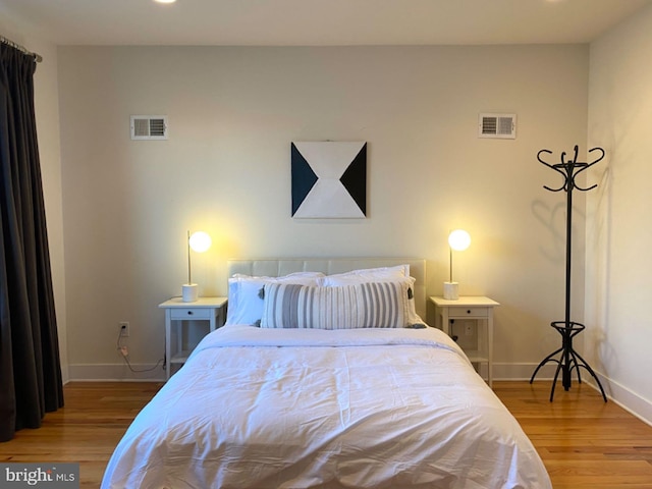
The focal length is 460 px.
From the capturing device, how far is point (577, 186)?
3461mm

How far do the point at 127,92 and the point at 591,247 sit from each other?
378cm

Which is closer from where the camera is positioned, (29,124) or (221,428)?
(221,428)

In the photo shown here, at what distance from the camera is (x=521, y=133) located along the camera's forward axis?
3.57 metres

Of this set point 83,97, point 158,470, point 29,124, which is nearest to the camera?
point 158,470

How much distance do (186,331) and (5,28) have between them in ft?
7.89

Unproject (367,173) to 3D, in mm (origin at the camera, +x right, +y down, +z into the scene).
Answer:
(323, -554, 3580)

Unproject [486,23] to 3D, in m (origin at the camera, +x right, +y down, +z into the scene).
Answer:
(1.10, -1.51, 3.13)

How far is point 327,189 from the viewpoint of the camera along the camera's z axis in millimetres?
3570

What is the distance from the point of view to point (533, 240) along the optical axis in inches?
142

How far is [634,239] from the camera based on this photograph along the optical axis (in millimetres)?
3053

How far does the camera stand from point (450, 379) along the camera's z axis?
206 centimetres

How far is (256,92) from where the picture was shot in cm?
356

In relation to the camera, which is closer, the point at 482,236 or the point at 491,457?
the point at 491,457

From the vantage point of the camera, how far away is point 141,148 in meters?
3.58

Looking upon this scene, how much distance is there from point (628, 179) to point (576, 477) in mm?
1988

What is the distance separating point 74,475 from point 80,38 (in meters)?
2.95

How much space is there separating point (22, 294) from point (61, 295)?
0.85 m

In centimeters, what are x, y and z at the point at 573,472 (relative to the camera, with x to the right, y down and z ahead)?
(124, 114, 229)

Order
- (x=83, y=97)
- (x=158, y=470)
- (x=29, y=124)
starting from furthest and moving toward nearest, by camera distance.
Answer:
(x=83, y=97) → (x=29, y=124) → (x=158, y=470)

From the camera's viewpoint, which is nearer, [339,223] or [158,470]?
[158,470]

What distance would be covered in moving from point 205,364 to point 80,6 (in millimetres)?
2359

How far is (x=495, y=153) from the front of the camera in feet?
11.7
